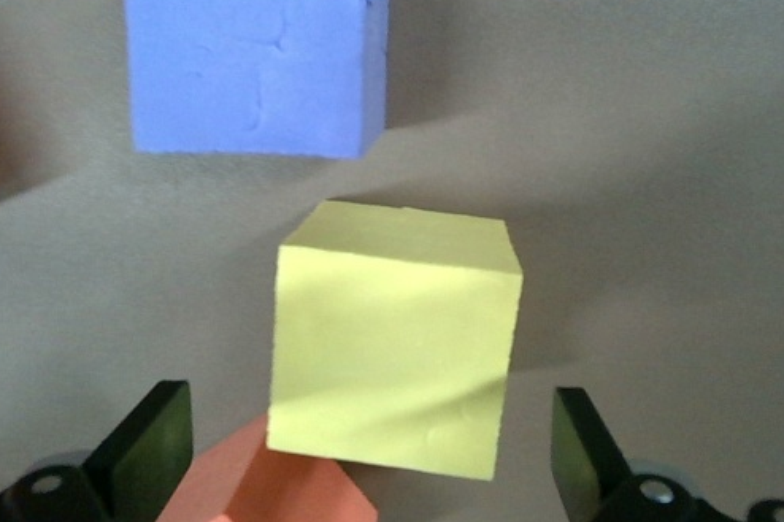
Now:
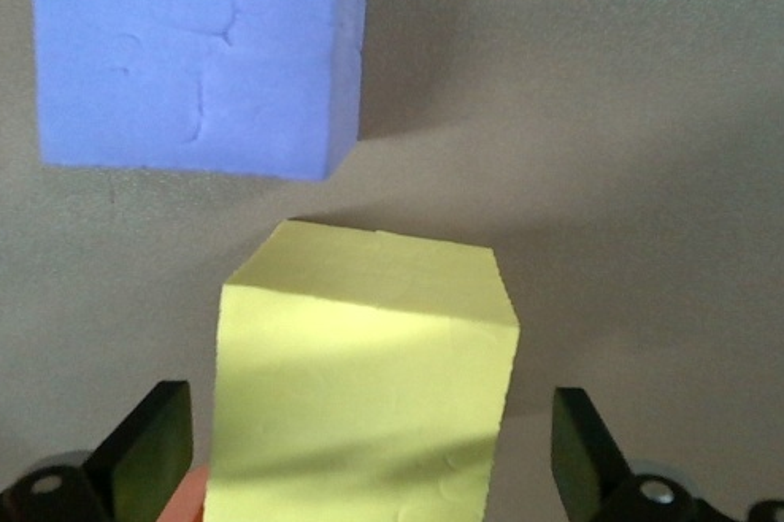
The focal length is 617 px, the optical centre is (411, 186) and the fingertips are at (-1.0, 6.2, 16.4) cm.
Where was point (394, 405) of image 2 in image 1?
[420, 342]
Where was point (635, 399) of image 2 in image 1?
[637, 355]
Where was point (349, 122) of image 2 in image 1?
[378, 112]
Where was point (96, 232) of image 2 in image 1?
[163, 216]
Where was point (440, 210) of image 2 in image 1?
[457, 188]
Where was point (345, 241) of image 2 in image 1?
[376, 215]
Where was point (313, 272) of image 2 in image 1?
[352, 236]
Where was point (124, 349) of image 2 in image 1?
[189, 316]
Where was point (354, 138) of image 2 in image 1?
[382, 127]
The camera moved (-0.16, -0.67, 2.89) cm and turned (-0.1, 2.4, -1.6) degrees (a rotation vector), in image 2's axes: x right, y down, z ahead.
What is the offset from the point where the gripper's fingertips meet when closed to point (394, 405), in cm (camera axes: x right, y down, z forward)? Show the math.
In image 1: (420, 342)
Lens distortion: small
Corrected for the turn = (420, 342) rotated by (0.1, -2.4, 1.6) degrees = (390, 341)
Disparity in y = 341 - 405 = -64 px
Pixels from centre = 341 - 186 = 155 px
Depth = (focal length * move down - pixels from centre * move ahead) / disparity = (617 * (-0.67) - 155 * 2.89) / (-64) = (-413.39 - 447.95) / (-64) = -861.34 / (-64) = 13.5 cm
Right of the camera = (x - centre x) * depth / focal length = (394 - 411) * 13.5 / 617 = -0.4 cm
Down from the camera = (y - centre y) * depth / focal length = (405 - 186) * 13.5 / 617 = 4.8 cm
Offset = (right, down, depth) - fingertips = (-0.4, 4.8, 13.5) - (-1.0, 6.2, 16.4) = (0.6, -1.4, -2.9) cm
Would the fingertips close on that exact spot? maybe
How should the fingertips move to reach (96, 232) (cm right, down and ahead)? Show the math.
In image 1: (163, 216)
Lens distortion: small
Corrected for the turn = (163, 216) rotated by (0.1, -2.4, 1.6) degrees = (132, 208)
Disparity in x = 132 - 96 = 36 px
Pixels from centre = 132 - 411 = -279 px
Depth = (focal length * move right - pixels from centre * move ahead) / disparity = (617 * (-0.16) - (-279) * 2.89) / 36 = (-98.72 - (-806.31)) / 36 = 707.59 / 36 = 19.7 cm
Right of the camera = (x - centre x) * depth / focal length = (96 - 411) * 19.7 / 617 = -10.1 cm
Down from the camera = (y - centre y) * depth / focal length = (232 - 186) * 19.7 / 617 = 1.5 cm
Offset = (right, down, depth) - fingertips = (-10.1, 1.5, 19.7) - (-1.0, 6.2, 16.4) = (-9.1, -4.7, 3.3) cm
Would the fingertips close on that exact spot? no
